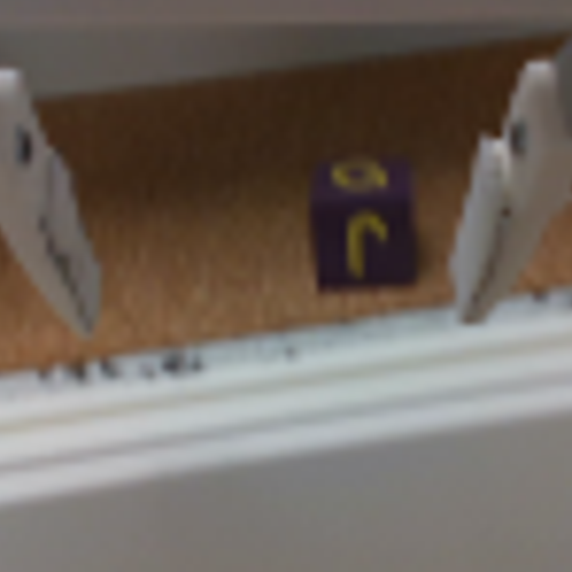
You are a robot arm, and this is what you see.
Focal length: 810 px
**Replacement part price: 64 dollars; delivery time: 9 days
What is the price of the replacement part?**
64 dollars

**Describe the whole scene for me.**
A dark purple cube with yellow markings sits on a brown surface, with pale gripper fingers at the left and right sides. A white ledge with dark marks runs across the picture in front of the cube, and a plain grey area fills the bottom. The image is quite blurry.

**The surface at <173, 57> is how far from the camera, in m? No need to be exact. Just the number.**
0.52

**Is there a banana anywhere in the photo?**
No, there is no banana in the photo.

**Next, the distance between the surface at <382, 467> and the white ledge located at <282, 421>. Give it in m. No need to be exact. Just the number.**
0.03

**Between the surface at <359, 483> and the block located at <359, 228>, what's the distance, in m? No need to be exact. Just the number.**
0.08

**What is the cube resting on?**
A brown surface

